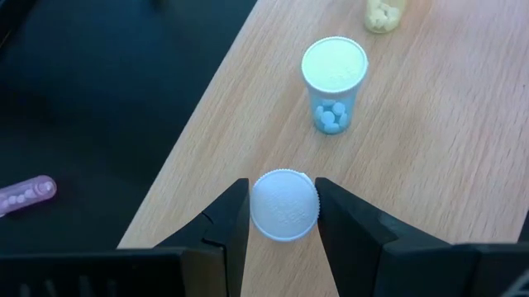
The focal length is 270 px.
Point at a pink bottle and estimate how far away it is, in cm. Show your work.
Position in the image: (35, 190)
Opposite edges: (21, 182), (29, 205)
Size in the image = √((29 - 21)² + (205 - 182)²) = 24 px
Real size ≈ 2.3 cm
Distance = focal length × real size / size in the image = 270 × 2.3 / 24 = 25.9 cm
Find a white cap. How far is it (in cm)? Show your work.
Position in the image: (283, 196)
Opposite edges: (284, 169), (284, 241)
Size in the image = 241 - 169 = 72 px
Real size ≈ 2.8 cm
Distance = focal length × real size / size in the image = 270 × 2.8 / 72 = 10.5 cm
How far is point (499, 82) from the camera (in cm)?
15.3
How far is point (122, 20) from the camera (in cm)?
29.1
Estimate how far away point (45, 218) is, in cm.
24.7
